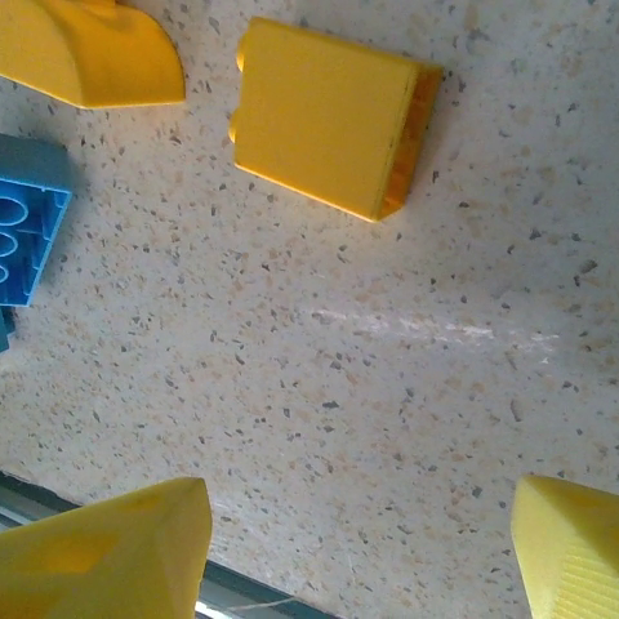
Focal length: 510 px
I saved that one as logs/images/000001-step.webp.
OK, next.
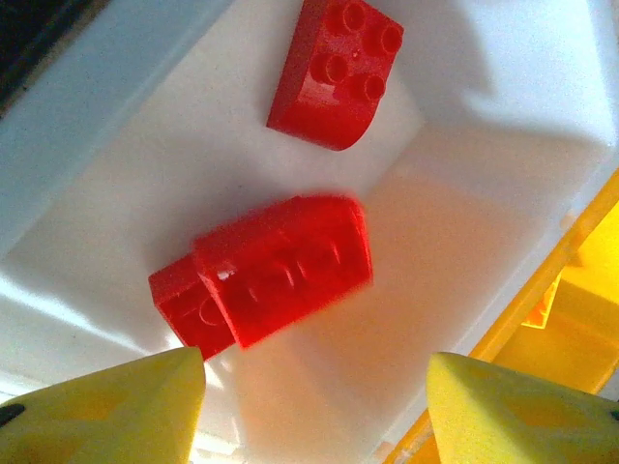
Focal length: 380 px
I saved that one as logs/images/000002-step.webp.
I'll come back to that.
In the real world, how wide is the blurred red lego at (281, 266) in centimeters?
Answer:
5.7
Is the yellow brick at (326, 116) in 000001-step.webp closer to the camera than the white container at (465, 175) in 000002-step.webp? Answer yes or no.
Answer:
yes
